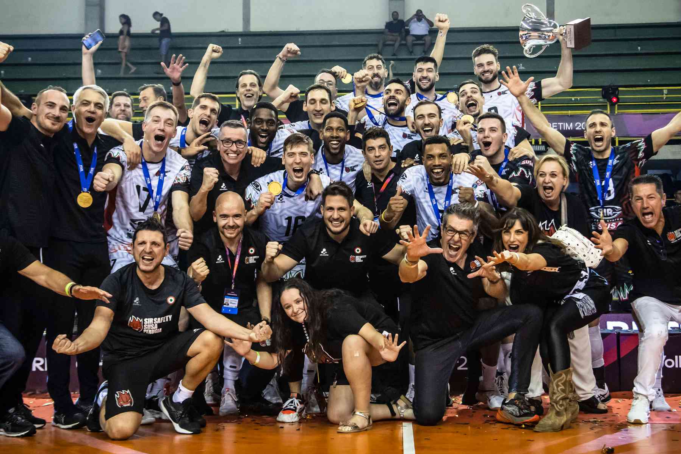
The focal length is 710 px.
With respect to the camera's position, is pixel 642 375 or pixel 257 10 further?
pixel 257 10

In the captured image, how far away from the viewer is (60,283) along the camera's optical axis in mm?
4567

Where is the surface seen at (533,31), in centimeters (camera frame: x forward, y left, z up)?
(748, -203, 205)

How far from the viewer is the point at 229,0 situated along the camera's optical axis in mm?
17813

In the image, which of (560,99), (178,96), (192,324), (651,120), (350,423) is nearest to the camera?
(350,423)

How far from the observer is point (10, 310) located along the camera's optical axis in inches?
188

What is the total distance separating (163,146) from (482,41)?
12.6m

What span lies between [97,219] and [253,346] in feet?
4.90

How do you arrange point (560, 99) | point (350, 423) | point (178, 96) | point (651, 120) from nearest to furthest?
point (350, 423) → point (178, 96) → point (651, 120) → point (560, 99)

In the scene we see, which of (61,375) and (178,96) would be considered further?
(178,96)

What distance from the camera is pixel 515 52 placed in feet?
53.7

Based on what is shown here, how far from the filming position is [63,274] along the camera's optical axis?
4.83 m

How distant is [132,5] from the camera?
17.7 meters

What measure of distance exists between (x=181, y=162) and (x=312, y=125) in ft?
5.49

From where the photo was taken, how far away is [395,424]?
5.04m

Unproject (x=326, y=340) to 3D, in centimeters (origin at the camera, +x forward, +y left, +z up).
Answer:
(502, 10, -80)

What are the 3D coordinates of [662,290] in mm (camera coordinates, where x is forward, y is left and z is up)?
(5437, -2462, -487)

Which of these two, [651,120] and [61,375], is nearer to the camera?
[61,375]

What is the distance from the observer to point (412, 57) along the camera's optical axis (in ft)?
53.5

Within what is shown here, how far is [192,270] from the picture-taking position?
507cm

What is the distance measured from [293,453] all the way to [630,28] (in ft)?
51.0

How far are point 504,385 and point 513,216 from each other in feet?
4.76

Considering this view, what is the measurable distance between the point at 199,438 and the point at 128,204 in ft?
6.07
